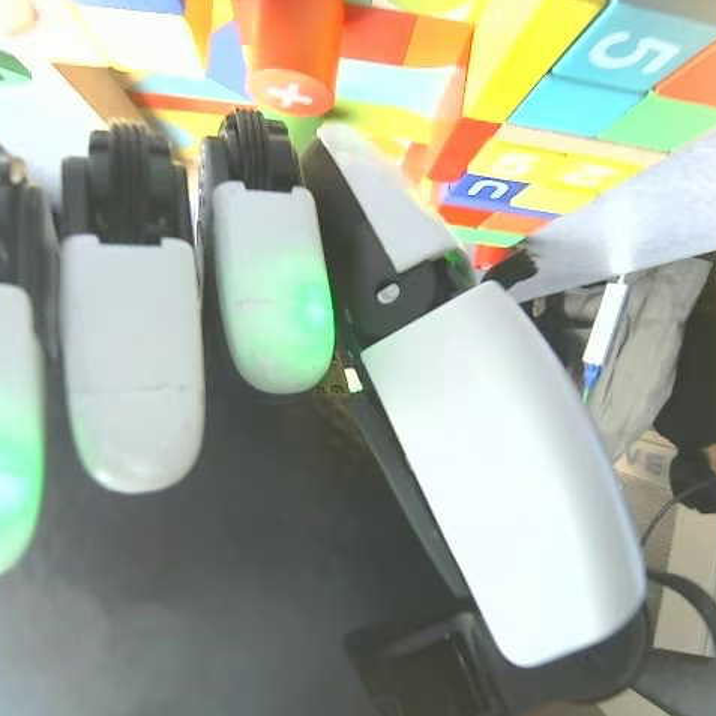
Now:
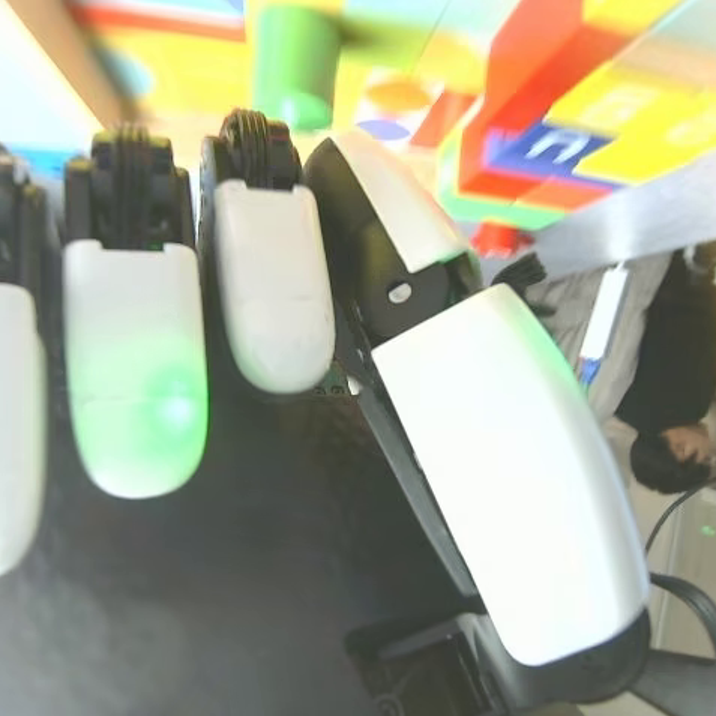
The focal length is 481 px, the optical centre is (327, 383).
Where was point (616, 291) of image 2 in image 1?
[616, 303]
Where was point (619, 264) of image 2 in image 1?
[620, 277]
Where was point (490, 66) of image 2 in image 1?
[433, 131]
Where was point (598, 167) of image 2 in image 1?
[529, 202]
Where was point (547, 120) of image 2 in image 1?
[470, 171]
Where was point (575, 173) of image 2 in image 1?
[514, 206]
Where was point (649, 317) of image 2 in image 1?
[686, 330]
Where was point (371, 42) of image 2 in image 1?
[348, 114]
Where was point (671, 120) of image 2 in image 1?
[562, 170]
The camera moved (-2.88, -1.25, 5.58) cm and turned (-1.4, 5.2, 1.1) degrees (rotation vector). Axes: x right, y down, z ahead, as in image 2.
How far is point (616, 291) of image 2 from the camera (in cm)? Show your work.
Match in image 1: (616, 303)
Lens distortion: too large to triangulate
Depth ~ 46.7 cm
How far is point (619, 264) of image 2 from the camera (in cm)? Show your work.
Match in image 1: (620, 277)
Lens distortion: too large to triangulate
Depth ~ 47.0 cm
